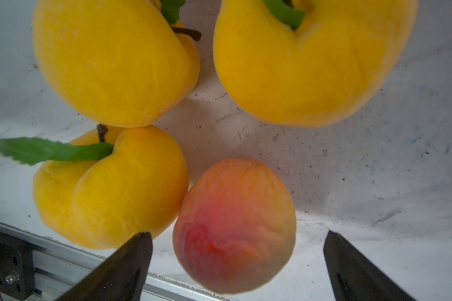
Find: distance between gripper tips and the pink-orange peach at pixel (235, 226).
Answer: About 23 millimeters.
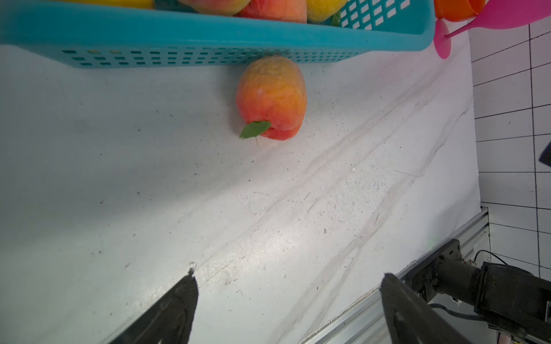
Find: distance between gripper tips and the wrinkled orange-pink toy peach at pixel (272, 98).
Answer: About 121 millimeters.
